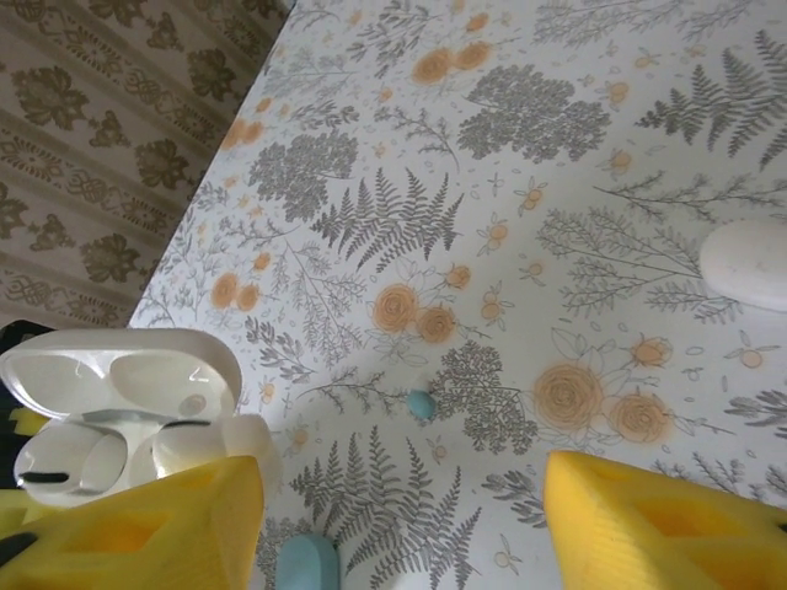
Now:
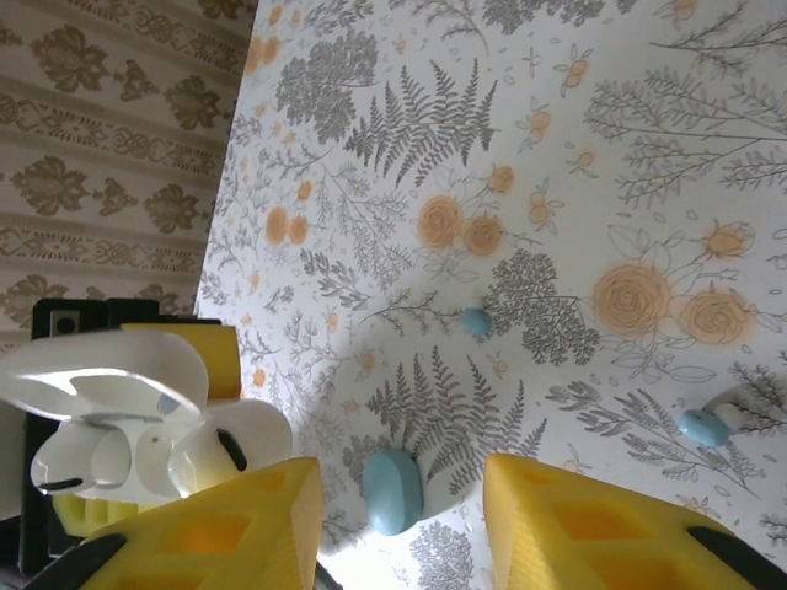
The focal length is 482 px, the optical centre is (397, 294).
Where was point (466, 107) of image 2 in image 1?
[434, 211]
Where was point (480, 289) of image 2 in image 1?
[427, 374]
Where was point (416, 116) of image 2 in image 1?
[386, 211]
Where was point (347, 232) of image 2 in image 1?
[300, 306]
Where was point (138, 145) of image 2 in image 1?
[93, 190]
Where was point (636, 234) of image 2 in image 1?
[575, 338]
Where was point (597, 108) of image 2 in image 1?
[548, 229]
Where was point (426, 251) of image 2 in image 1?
[378, 332]
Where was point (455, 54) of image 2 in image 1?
[429, 167]
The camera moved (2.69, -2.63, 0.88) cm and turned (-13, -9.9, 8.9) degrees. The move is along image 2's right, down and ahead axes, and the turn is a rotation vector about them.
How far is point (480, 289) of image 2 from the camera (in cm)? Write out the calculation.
In image 1: (427, 374)
Lens distortion: small
Without the rotation = (427, 374) rotated by (13, 9.9, -8.9) degrees = (515, 252)
Shift in y = 252 − 289 = -37 px
Pixels from centre = 252 − 294 = -42 px
Depth = (focal length × move down − pixels from centre × move ahead) ÷ shift = (482 × (-2.63) − (-42) × 0.88) ÷ (-37) = (-1267.66 − (-36.96)) ÷ (-37) = -1230.7 ÷ (-37) = 33.3 cm
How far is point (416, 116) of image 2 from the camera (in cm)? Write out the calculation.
In image 1: (386, 211)
Lens distortion: small
Without the rotation = (386, 211) rotated by (13, 9.9, -8.9) degrees = (449, 87)
Shift in x = 449 − 416 = 33 px
Pixels from centre = 449 − 397 = 52 px
Depth = (focal length × move right − pixels from centre × move ahead) ÷ shift = (482 × 2.69 − 52 × 0.88) ÷ 33 = (1296.58 − 45.76) ÷ 33 = 1250.82 ÷ 33 = 37.9 cm
